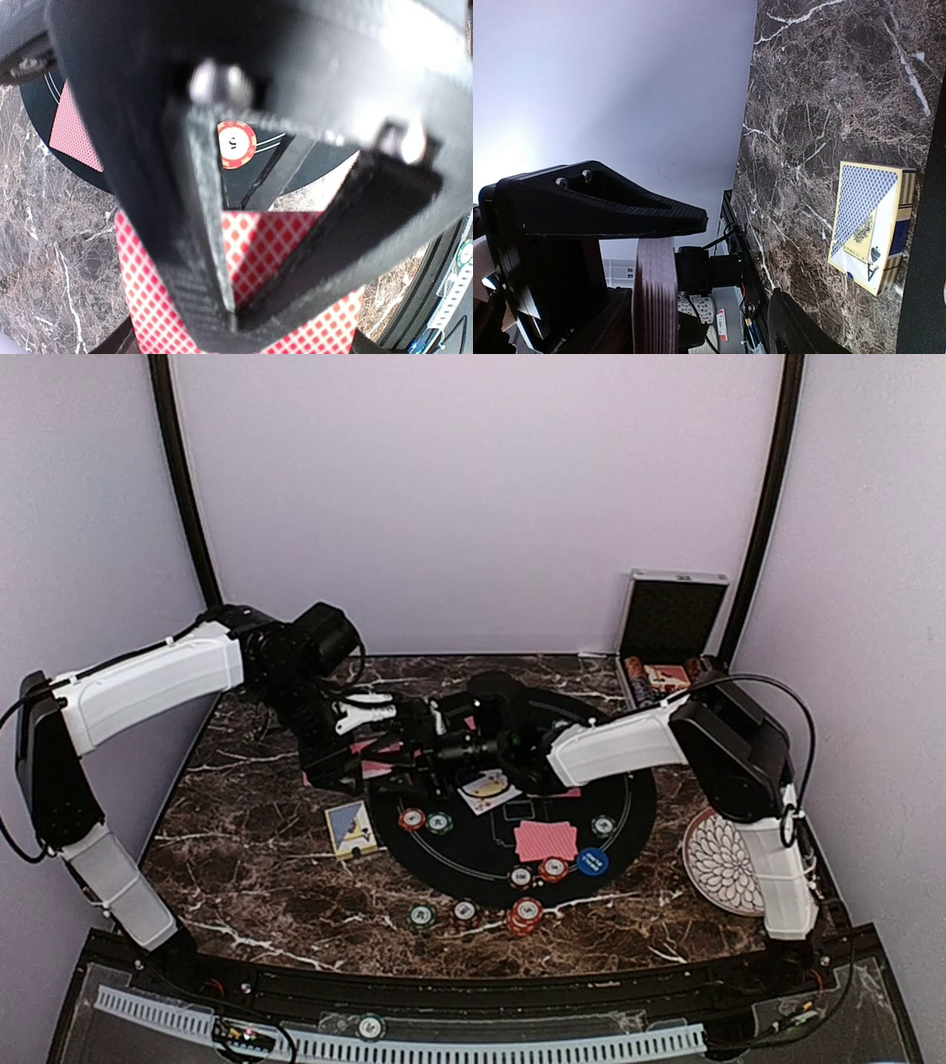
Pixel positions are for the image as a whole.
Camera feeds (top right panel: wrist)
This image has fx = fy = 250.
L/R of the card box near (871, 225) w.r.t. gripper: right
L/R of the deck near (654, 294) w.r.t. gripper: left
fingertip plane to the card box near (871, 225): 58 mm
